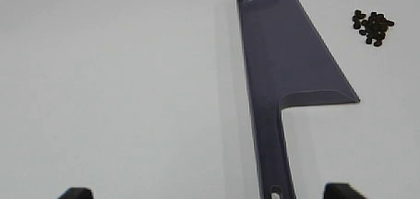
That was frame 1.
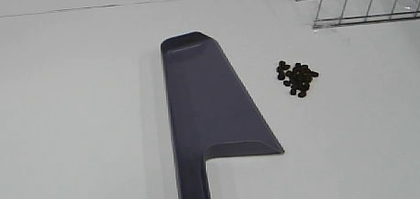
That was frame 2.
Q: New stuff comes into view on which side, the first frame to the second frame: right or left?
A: right
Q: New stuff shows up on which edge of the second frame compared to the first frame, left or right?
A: right
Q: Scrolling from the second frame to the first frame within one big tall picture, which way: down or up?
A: down
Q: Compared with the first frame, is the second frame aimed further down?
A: no
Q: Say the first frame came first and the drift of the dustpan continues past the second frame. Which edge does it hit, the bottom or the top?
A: the bottom
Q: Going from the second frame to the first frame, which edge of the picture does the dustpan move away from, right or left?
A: left
